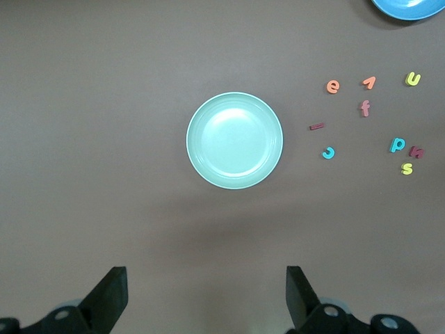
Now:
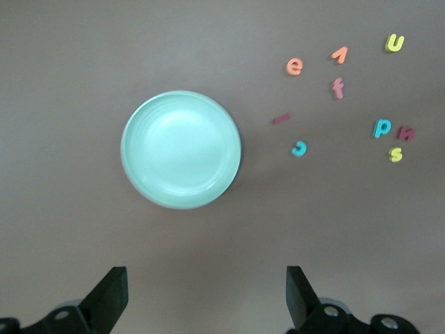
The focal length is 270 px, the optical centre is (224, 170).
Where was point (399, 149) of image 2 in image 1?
[410, 165]
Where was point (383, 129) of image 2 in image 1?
[398, 146]
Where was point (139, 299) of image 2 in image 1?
[172, 268]
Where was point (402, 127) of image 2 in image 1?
[414, 147]
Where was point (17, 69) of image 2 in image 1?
[116, 59]
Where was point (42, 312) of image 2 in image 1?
[85, 267]
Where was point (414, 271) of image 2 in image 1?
[415, 275]
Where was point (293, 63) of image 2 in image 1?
[332, 84]
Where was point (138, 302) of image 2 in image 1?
[171, 270]
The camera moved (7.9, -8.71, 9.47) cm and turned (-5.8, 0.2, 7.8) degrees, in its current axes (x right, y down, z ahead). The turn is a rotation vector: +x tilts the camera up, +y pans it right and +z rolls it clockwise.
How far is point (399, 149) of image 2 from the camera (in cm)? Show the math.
In image 1: (410, 165)
Lens distortion: small
Corrected for the turn = (410, 165) rotated by (5.8, -0.2, -7.8) degrees = (407, 112)
Disparity in y = 112 - 149 = -37 px
Pixels from centre = 112 - 170 = -58 px
Depth = (focal length · move down - pixels from centre · move ahead) / disparity = (270 · (-8.71) - (-58) · 9.47) / (-37) = (-2351.7 - (-549.26)) / (-37) = -1802.44 / (-37) = 48.7 cm
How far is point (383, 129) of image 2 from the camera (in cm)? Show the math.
In image 1: (398, 146)
Lens distortion: small
Corrected for the turn = (398, 146) rotated by (5.8, -0.2, -7.8) degrees = (393, 94)
Disparity in y = 94 - 129 = -35 px
Pixels from centre = 94 - 170 = -76 px
Depth = (focal length · move down - pixels from centre · move ahead) / disparity = (270 · (-8.71) - (-76) · 9.47) / (-35) = (-2351.7 - (-719.72)) / (-35) = -1631.98 / (-35) = 46.6 cm
